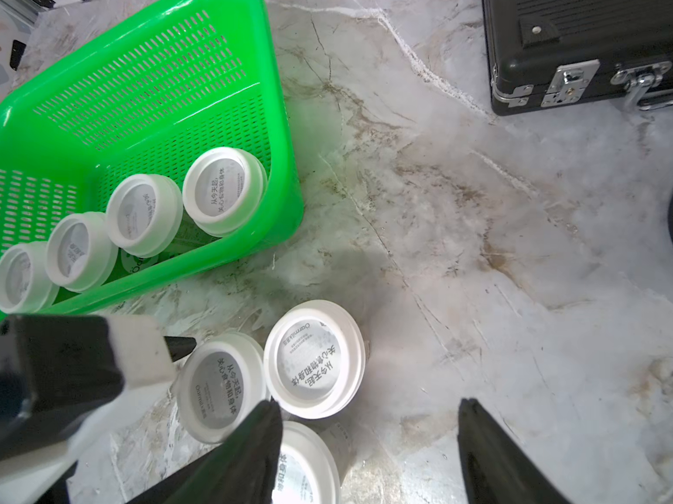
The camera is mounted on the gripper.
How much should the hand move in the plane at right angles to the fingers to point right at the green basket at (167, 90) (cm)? Lining the jaws up with the green basket at (167, 90) requires a translation of 24.3 cm to the left and 8.8 cm up.
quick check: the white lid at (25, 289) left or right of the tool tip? Relative to my fingers, the white lid at (25, 289) is on my left.
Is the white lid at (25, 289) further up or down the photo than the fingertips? In the photo, the white lid at (25, 289) appears further up.
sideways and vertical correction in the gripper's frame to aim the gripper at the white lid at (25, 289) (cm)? To center the white lid at (25, 289) on the tool axis, the gripper moves 34.8 cm to the left and 8.0 cm down.
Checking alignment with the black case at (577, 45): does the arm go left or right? With respect to the fingers, the black case at (577, 45) is located on the right.
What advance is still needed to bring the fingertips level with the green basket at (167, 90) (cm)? For the fingertips to be even with the green basket at (167, 90), the arm must advance 32.5 cm.
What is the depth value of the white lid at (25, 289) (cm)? The white lid at (25, 289) lies at roughly 29.5 cm from the camera.
